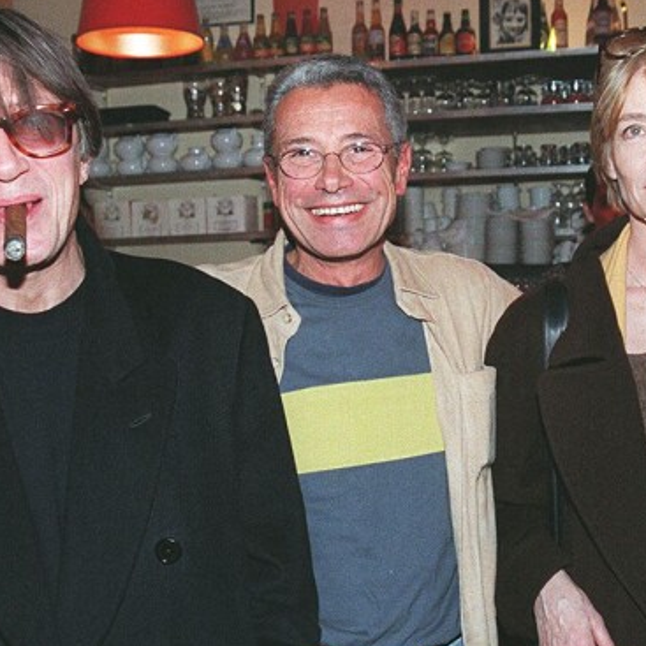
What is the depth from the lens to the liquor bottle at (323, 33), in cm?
566.8
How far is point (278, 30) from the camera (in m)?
5.656
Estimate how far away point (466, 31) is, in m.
5.498
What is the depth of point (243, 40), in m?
5.750
